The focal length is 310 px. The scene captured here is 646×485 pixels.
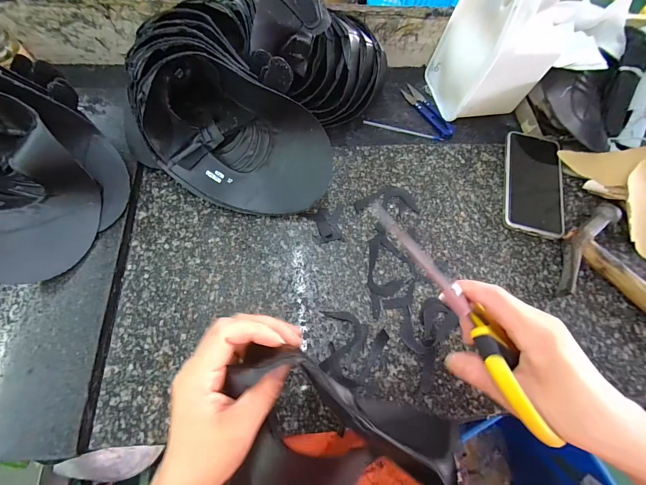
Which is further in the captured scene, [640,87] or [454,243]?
[640,87]

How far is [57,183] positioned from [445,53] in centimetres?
55.9

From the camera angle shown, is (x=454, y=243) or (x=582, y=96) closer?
(x=454, y=243)

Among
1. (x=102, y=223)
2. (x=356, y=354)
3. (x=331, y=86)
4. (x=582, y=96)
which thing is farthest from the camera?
(x=582, y=96)

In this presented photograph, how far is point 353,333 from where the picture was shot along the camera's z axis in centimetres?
34.5

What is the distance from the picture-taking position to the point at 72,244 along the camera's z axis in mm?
359

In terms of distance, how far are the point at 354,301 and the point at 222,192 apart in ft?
0.69

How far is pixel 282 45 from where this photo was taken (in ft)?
1.20

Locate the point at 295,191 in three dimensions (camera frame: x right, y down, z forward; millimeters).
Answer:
(-33, -62, 379)

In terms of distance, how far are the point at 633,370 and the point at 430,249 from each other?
259 mm

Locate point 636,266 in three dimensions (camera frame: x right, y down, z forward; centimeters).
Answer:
(41.2, 3.1, 40.8)

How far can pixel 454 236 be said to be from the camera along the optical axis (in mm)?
400

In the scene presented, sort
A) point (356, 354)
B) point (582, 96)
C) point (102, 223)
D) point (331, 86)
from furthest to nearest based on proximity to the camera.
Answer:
point (582, 96) > point (331, 86) > point (102, 223) > point (356, 354)

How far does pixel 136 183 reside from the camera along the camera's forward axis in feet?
1.32

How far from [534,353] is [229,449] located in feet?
0.69

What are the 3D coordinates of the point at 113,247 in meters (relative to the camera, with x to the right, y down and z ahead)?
(-0.252, 0.006, 0.372)

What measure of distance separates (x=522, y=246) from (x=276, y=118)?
348 millimetres

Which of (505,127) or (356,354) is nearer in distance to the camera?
(356,354)

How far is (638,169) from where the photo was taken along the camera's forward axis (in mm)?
435

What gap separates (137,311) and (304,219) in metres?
0.22

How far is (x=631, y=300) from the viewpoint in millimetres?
381

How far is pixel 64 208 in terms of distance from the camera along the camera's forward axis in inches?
14.10

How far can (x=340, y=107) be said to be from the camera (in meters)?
0.43
